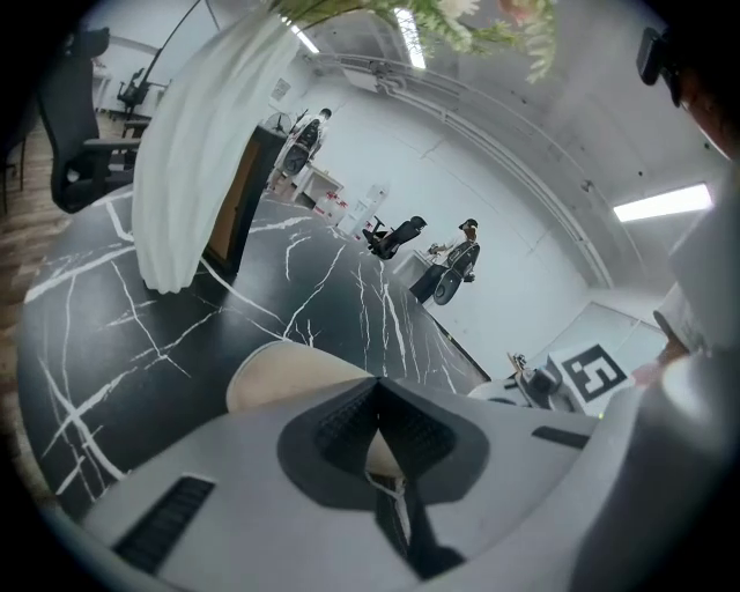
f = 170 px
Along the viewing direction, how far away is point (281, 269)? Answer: 9.4 inches
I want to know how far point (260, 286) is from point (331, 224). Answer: 19.1 inches
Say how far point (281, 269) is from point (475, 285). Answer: 120.2 inches
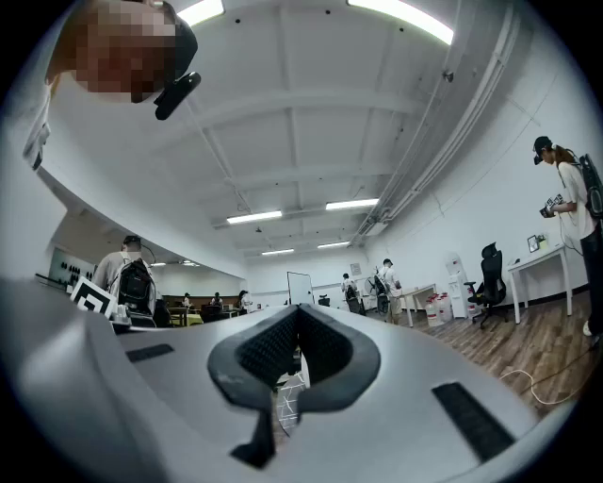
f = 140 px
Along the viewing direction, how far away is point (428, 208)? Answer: 104.5 inches
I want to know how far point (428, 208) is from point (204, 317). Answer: 213.9 inches
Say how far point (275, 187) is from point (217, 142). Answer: 64.7 inches
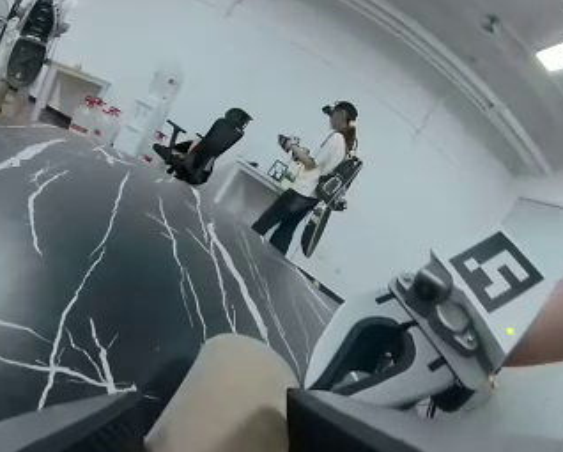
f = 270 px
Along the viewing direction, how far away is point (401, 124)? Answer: 117.9 inches
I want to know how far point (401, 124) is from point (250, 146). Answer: 67.2 inches
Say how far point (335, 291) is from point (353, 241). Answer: 24.7 inches
